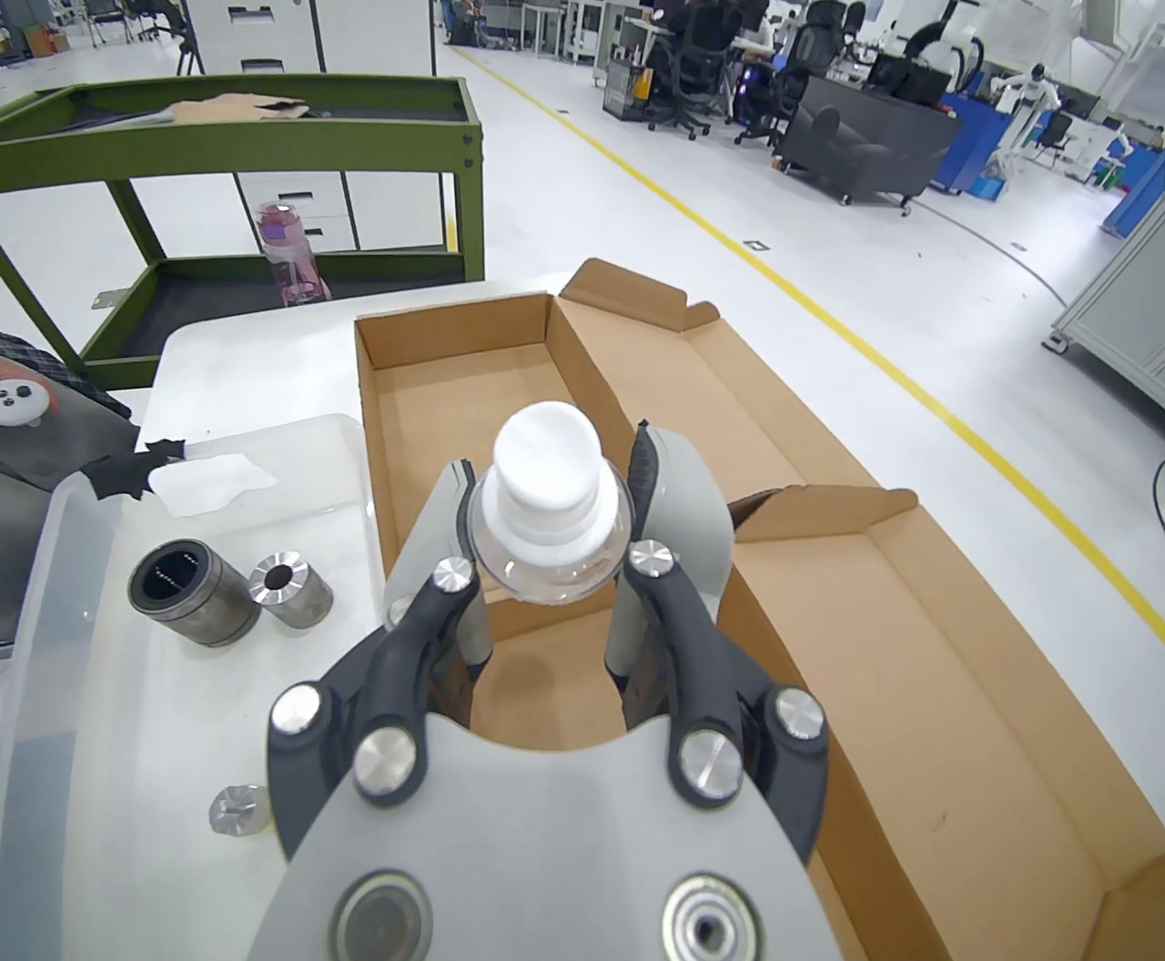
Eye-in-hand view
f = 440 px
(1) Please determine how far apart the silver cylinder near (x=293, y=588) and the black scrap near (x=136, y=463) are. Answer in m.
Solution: about 0.137 m
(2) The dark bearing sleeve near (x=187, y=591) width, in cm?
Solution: about 5.5 cm
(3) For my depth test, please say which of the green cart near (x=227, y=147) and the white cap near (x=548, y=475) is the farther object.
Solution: the green cart
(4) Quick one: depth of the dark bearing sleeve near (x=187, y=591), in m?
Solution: about 0.258 m
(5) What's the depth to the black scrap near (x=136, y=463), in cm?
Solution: about 28.0 cm
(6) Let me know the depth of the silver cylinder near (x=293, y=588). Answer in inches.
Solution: about 11.2 in
